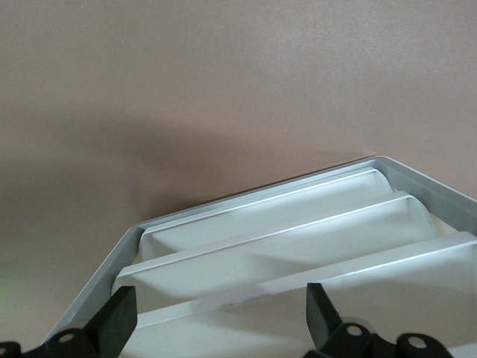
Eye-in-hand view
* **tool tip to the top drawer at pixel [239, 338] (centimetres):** 3.9
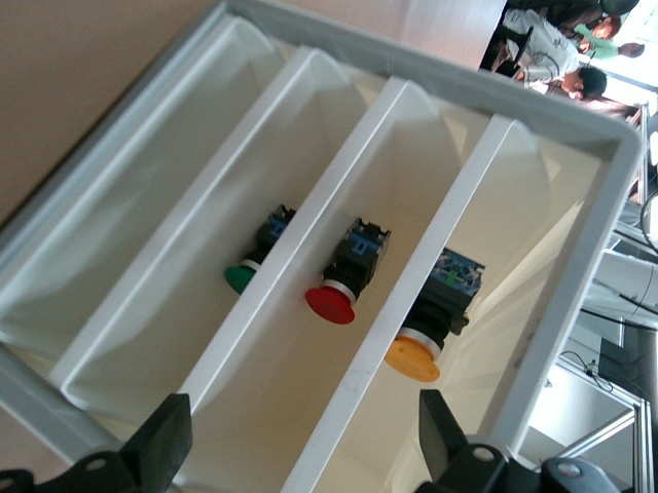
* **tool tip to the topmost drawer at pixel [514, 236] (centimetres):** 23.8
